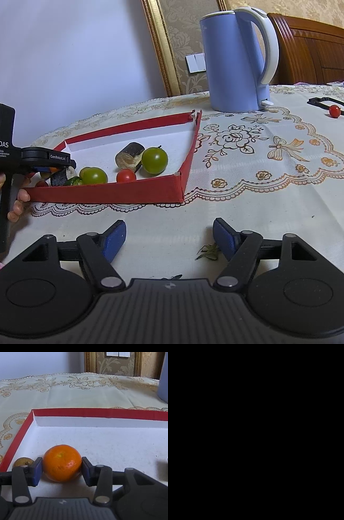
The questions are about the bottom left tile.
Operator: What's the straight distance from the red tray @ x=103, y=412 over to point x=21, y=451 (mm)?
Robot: Approx. 138 mm.
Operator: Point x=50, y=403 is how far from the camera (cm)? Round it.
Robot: Approx. 30 cm.
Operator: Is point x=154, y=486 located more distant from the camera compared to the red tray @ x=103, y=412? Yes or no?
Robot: No.
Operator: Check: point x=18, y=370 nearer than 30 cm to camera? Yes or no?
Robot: No.
